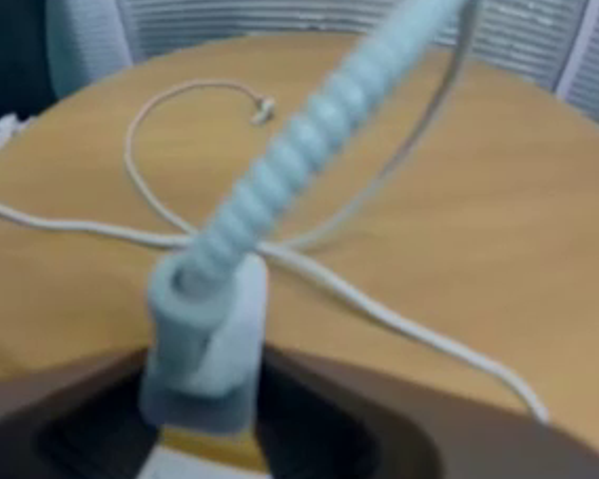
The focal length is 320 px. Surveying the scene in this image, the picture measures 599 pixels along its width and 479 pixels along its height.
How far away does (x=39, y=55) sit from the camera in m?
0.554

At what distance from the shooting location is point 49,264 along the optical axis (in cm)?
21.5

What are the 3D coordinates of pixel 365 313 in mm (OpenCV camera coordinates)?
(47, 52, 231)

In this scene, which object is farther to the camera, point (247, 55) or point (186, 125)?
point (247, 55)

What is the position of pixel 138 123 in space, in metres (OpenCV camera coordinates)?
(-0.203, -0.150, 0.354)

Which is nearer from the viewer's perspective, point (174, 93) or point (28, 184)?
point (28, 184)

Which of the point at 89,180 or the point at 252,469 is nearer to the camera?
the point at 252,469

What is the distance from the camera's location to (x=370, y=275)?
9.86 inches

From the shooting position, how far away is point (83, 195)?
268mm

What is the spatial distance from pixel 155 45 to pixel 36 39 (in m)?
0.327

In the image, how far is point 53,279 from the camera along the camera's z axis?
0.208 meters

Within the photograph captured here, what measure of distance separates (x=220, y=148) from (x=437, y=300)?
0.827 feet

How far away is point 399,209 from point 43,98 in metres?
0.909

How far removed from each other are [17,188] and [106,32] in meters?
0.664

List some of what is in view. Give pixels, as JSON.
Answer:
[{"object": "charger", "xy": [205, 328]}]

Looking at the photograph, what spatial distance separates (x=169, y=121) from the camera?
35.9cm

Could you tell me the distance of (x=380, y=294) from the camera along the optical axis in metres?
0.241

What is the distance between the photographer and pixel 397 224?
0.283 metres
